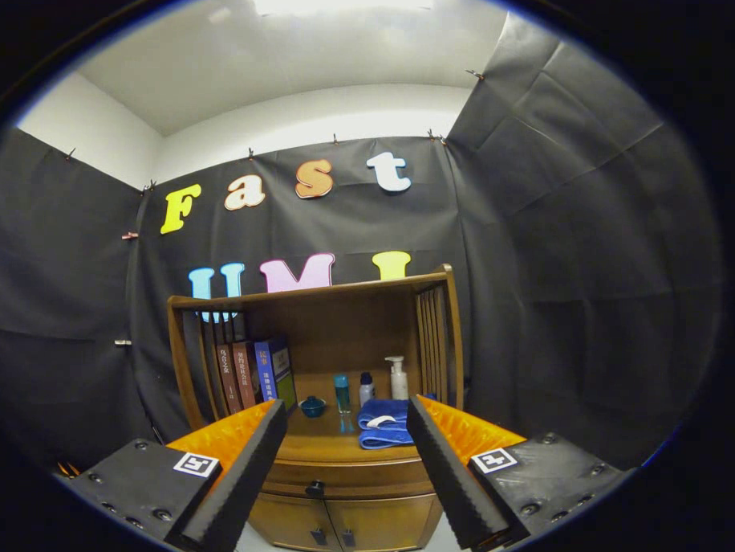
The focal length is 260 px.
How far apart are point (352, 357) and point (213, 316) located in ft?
1.36

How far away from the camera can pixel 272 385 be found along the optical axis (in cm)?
56.7

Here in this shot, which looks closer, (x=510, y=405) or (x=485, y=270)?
(x=510, y=405)

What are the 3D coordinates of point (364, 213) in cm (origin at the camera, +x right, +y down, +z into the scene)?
(-0.9, -32.6, 116.3)

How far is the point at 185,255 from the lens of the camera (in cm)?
111.6

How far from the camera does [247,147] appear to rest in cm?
132.3

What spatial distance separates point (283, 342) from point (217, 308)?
237mm

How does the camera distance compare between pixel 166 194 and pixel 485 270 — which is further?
pixel 166 194

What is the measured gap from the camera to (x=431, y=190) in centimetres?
119.9

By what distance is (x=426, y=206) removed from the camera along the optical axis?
1.18 m

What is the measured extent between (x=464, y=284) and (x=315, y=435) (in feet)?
2.93

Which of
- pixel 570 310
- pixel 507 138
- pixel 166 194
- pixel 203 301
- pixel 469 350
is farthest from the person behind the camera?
pixel 166 194

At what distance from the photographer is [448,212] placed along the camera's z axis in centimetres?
117.3

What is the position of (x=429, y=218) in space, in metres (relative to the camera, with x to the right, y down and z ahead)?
(0.287, -0.301, 1.161)

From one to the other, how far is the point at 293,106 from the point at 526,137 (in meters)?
1.54

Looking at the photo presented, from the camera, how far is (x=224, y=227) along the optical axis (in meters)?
1.15

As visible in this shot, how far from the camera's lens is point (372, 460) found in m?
0.37

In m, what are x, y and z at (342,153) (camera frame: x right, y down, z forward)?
(-0.120, -0.748, 1.259)

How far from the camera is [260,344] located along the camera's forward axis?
22.86 inches

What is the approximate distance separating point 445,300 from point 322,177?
1055mm

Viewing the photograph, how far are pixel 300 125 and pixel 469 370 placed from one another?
5.961ft

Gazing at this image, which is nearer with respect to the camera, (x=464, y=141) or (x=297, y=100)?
(x=464, y=141)

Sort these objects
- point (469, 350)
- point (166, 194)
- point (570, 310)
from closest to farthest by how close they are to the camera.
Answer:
point (570, 310), point (469, 350), point (166, 194)
